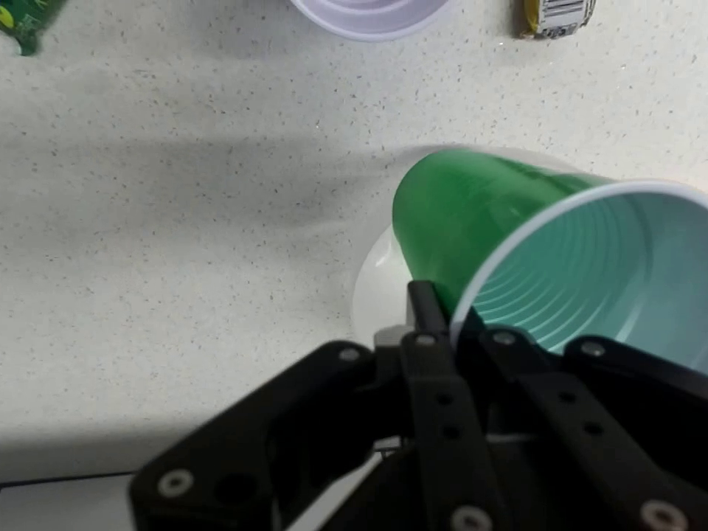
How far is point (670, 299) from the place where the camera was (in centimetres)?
18.2

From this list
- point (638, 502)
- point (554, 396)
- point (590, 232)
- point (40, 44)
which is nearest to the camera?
point (638, 502)

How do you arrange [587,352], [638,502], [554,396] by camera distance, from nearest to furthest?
[638,502]
[554,396]
[587,352]

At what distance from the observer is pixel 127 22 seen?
12.89 inches

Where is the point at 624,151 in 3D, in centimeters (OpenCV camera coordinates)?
(20.9, -8.8, 42.7)

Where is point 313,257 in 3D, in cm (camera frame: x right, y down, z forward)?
(-3.4, -0.7, 44.6)

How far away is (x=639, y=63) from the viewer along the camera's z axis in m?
0.387

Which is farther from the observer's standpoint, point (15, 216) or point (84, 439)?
point (84, 439)

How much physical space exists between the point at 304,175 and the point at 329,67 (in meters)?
0.080

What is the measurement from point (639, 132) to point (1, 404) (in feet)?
1.967

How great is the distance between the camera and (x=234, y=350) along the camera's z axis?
495 millimetres

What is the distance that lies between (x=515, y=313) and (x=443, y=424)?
0.469ft

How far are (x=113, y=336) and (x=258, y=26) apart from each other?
290mm

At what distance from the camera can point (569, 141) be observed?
41.6 cm

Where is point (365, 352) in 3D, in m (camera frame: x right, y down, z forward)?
(0.003, 0.020, 0.124)

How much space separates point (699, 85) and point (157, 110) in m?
0.387

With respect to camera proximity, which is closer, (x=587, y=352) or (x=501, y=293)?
(x=587, y=352)

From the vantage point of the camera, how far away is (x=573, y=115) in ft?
1.326

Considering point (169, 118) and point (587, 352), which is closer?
point (587, 352)

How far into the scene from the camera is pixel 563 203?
0.138 meters

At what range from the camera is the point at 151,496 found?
0.082 metres

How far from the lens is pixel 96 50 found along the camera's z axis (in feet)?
1.093

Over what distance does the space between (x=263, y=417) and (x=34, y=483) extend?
0.613 metres
